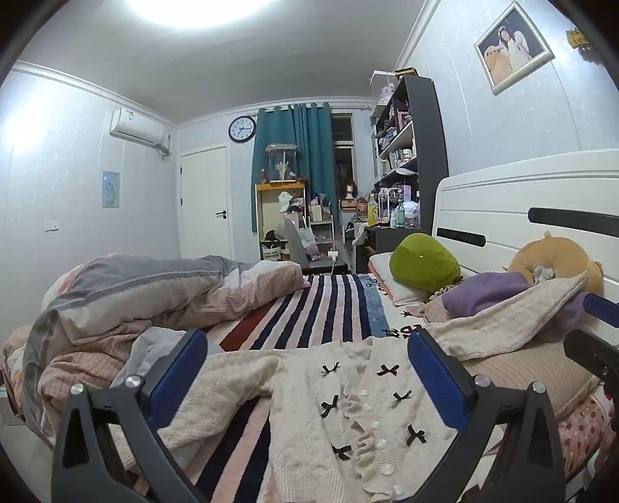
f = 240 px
Is point [131, 385] set back farther from the camera than point [341, 240]? (yes/no)
Answer: No.
Depth estimate for point [394, 355], please.
Answer: Point [394, 355] appears at a camera distance of 0.562 metres.
How do point [213, 270] and point [284, 300] compare, which is closer to the camera?
Answer: Depth-wise, of point [213, 270] and point [284, 300], the nearer is point [213, 270].
